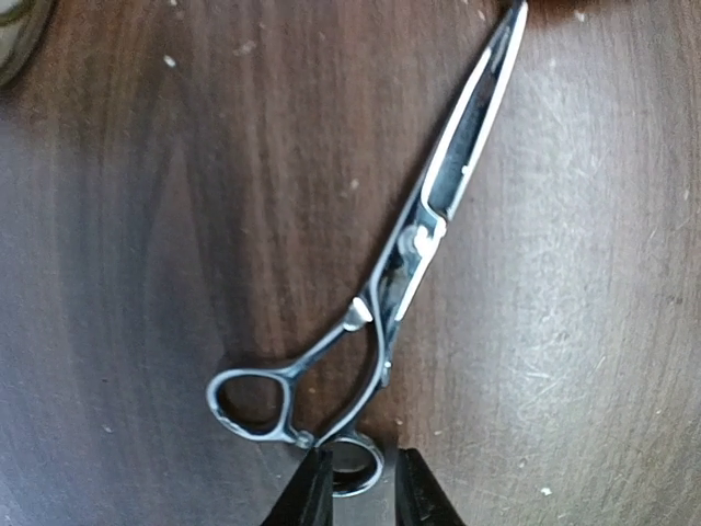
Which of pixel (345, 511) and pixel (631, 227) is the camera farther from? Reply in plain English.

Of pixel (345, 511) and pixel (631, 227), the more remote from the camera is pixel (345, 511).

Camera distance of pixel (290, 80)? In millimetres, please. Reply in plain English.

Along the camera's viewing axis, pixel (290, 80) is 85 millimeters out.

Guess how far pixel (543, 145) is from the lens. In millimetres, please. Reply in plain English.

In camera coordinates, pixel (543, 145) has a depth of 83 millimeters.

In the actual world, pixel (92, 55) is how far from pixel (290, 80)? In millimetres, please. Reply in plain English.

As the crow flies, pixel (92, 55) to pixel (290, 80) is 76 millimeters.

Does the gap between the lens and pixel (92, 55) exceed 200 millimeters? Return a boolean.

False

Give the depth of pixel (181, 367) relative to the camera. In millimetres, please. Reply in plain English.

The depth of pixel (181, 367) is 102 millimeters.

What distance is there between pixel (181, 367) and pixel (658, 330)? In millimetres, please. Reply in plain English.

From pixel (181, 367) to pixel (658, 330) it is 150 millimeters.

How far does pixel (658, 330) lie from the point of view of this shot? In millimetres, please. Reply in plain English.

Relative to the camera, pixel (658, 330) sits at a depth of 88 millimeters.

